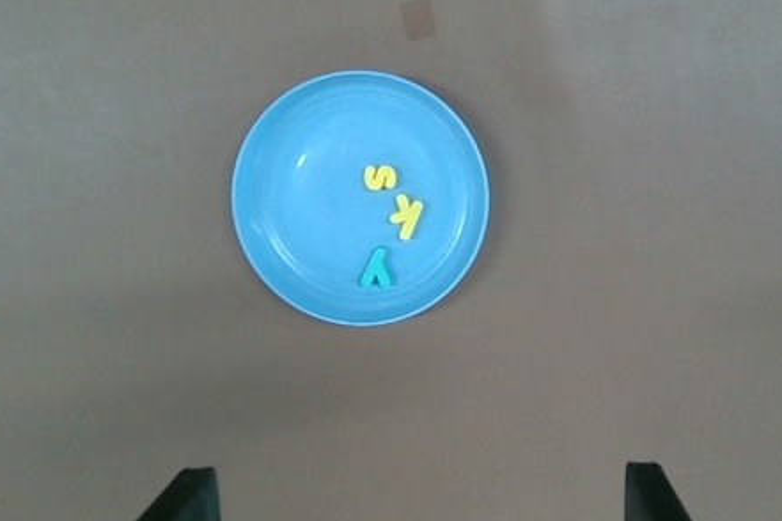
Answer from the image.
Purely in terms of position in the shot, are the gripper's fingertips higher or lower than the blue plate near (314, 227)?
Lower.
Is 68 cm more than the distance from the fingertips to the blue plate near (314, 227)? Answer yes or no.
Yes.
